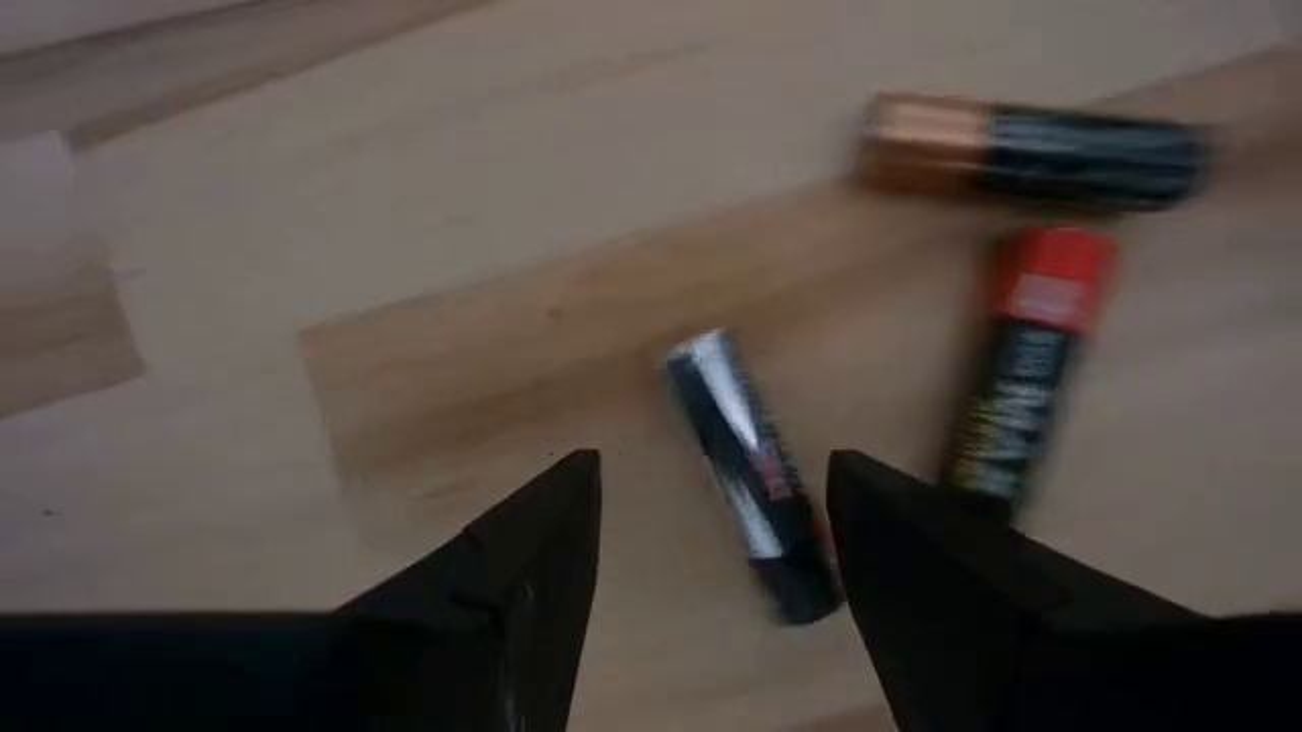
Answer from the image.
Query: I'm trying to figure out the layout here. Is the silvery-black battery seen at column 751, row 472 on the left or the right of the red-and-black battery seen at column 1028, row 362 in the photo?
Result: left
Query: To bring the silvery-black battery seen at column 751, row 472 to the copper-topped black battery seen at column 1028, row 151, should the robot move it toward the left or the right side of the image?
Result: right
Query: Using the copper-topped black battery seen at column 1028, row 151 as the origin, is the red-and-black battery seen at column 1028, row 362 up or down along the image's vertical axis?
Result: down
